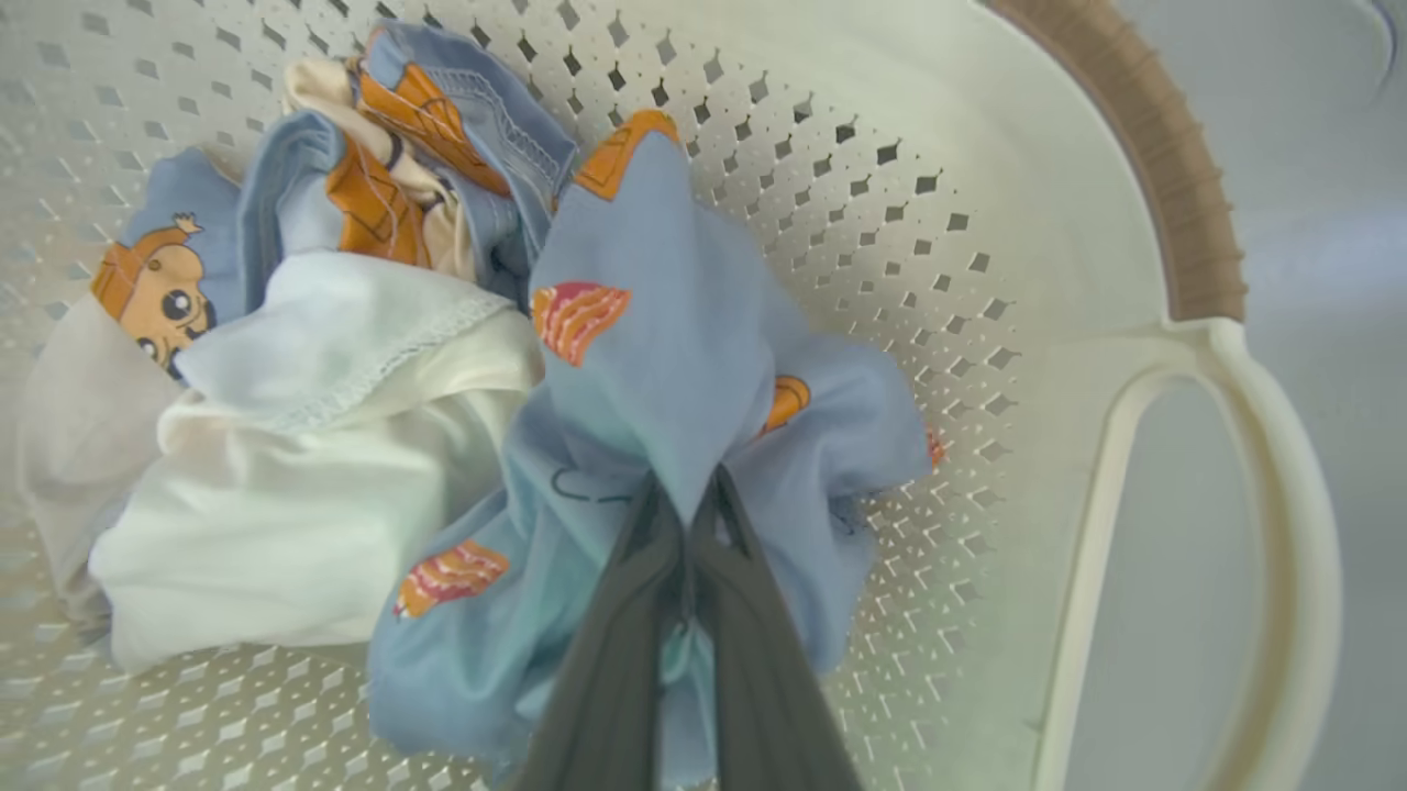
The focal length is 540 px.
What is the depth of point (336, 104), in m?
0.124
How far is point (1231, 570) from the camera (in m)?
0.249
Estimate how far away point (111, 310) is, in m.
0.145
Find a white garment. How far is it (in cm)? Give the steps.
Location: (330, 435)
Edges: (238, 642), (410, 267)
Size in the image = sqrt((410 - 238)^2 + (642 - 267)^2) = 413 px
True size ≈ 9.6 cm
Depth = focal length * true size / size in the image = 540 * 9.6 / 413 = 12.6 cm
